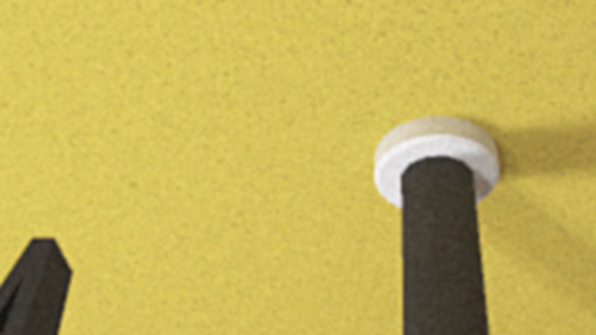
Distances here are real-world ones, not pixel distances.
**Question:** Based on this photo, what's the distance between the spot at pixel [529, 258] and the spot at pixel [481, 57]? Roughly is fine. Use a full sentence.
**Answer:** The Euclidean distance from the spot at pixel [529, 258] to the spot at pixel [481, 57] measures 24 centimeters.

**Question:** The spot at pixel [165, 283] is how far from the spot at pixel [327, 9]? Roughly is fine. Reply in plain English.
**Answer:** Straight-line distance, the spot at pixel [327, 9] to the spot at pixel [165, 283]: 35 centimeters.

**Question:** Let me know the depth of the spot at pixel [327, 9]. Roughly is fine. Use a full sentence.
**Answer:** Measured from the camera, the spot at pixel [327, 9] is 52 centimeters away.

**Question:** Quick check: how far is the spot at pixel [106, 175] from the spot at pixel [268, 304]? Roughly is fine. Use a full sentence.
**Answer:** The distance of the spot at pixel [106, 175] from the spot at pixel [268, 304] is about 21 centimeters.

